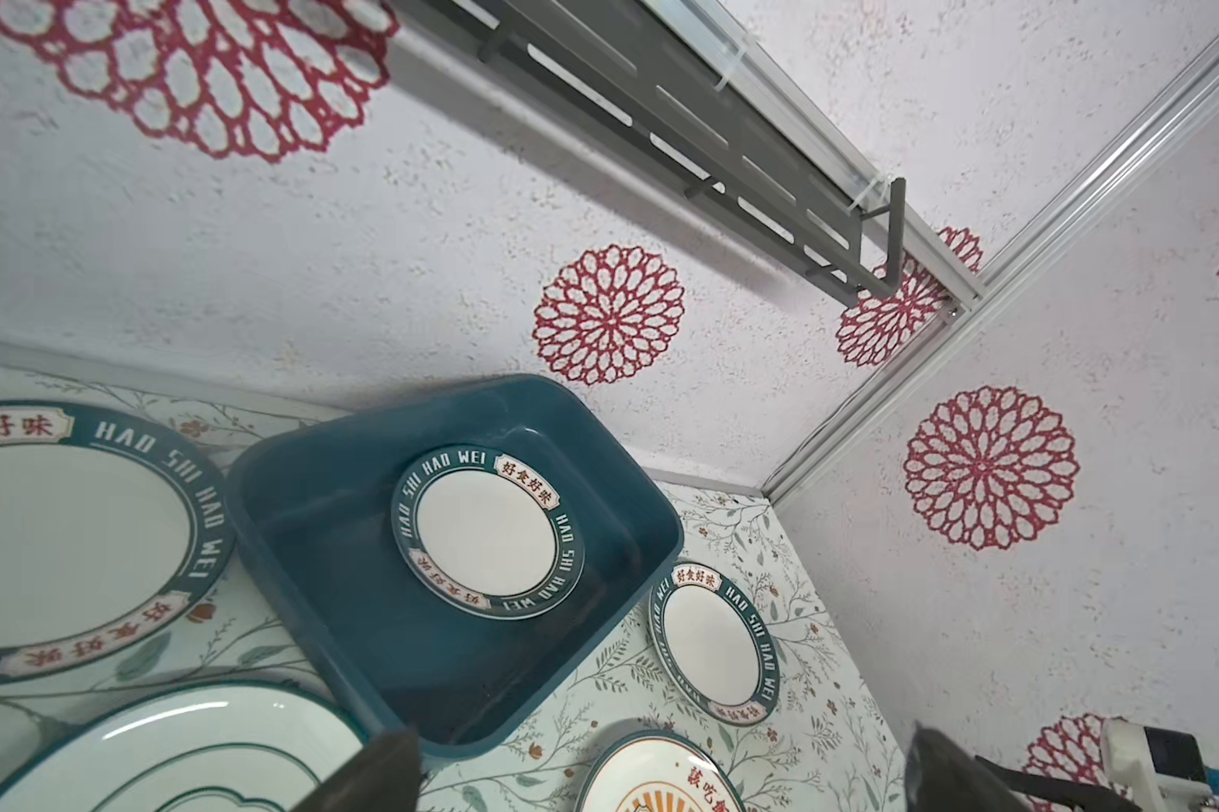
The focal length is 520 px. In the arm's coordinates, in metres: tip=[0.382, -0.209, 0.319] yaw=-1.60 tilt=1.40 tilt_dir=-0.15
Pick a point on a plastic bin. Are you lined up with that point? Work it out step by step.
Plastic bin: pixel (346, 564)
Where the gripper would land, going straight down: below the picture
Gap right in the picture ≈ -0.079 m
Gap up in the picture ≈ 0.225 m
Picture right, in the arm's axes = (cos(yaw), sin(yaw)) = (cos(-1.60), sin(-1.60)) = (-0.029, -1.000)
Picture up, in the arm's axes = (-sin(yaw), cos(yaw)) = (1.000, -0.029)
Move = gap right × picture right + gap up × picture up = -0.079 × (-0.029, -1.000) + 0.225 × (1.000, -0.029) = (0.227, 0.072) m
New position = tip + move = (0.382, -0.209) + (0.227, 0.072) = (0.609, -0.137) m
Distance to move = √(0.227² + 0.072²) = 0.238 m
Lined up (within 0.02 m)? 0.238 ≥ 0.02, so no
